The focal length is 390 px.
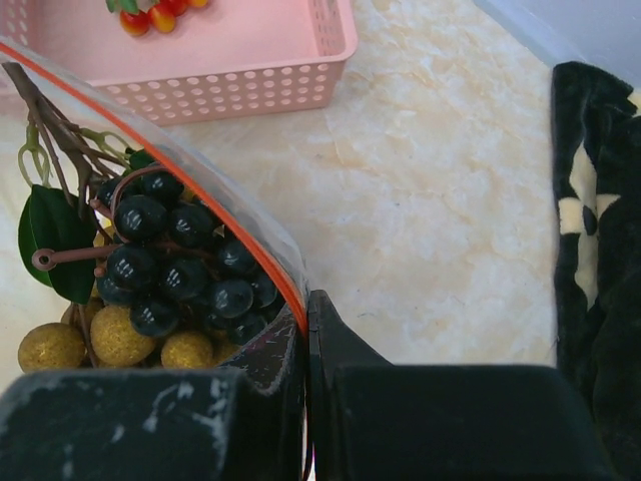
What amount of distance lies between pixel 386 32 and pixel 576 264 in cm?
30.1

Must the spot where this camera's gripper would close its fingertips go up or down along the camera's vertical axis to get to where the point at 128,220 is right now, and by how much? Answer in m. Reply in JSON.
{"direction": "up", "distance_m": 0.029}

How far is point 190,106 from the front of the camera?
1.104 ft

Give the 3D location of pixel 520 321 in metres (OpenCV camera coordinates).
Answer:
(0.184, 0.071, 0.358)

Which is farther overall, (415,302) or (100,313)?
(415,302)

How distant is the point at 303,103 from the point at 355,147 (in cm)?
6.4

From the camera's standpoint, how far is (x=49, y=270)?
14.4cm

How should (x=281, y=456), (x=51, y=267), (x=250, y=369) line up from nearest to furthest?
(x=281, y=456) < (x=250, y=369) < (x=51, y=267)

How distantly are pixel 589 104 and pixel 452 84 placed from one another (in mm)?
145

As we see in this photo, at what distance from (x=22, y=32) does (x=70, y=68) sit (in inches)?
1.69

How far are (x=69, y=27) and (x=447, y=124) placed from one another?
0.38 metres

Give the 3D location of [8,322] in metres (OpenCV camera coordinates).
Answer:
(-0.254, 0.064, 0.316)

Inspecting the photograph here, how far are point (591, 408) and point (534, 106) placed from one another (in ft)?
0.97

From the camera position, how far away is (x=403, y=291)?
0.35m

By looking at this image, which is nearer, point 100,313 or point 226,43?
point 100,313

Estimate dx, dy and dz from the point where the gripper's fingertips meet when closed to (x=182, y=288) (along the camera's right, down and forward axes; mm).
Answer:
(-50, -3, 4)

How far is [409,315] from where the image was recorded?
350 millimetres

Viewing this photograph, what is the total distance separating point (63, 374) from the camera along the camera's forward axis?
0.03 meters

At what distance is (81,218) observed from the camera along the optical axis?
0.535ft

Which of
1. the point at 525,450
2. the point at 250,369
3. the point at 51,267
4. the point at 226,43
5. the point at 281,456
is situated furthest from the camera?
the point at 226,43

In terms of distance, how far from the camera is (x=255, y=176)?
365mm

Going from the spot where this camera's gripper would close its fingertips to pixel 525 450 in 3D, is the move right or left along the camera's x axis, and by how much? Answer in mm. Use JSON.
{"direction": "right", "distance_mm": 20}

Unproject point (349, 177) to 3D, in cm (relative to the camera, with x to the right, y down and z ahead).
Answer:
(2.7, -6.3, 37.3)

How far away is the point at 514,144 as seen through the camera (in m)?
0.40

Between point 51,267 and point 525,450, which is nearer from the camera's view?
point 525,450

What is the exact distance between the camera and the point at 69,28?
1.236 feet

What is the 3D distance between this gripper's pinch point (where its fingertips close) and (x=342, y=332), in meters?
0.05
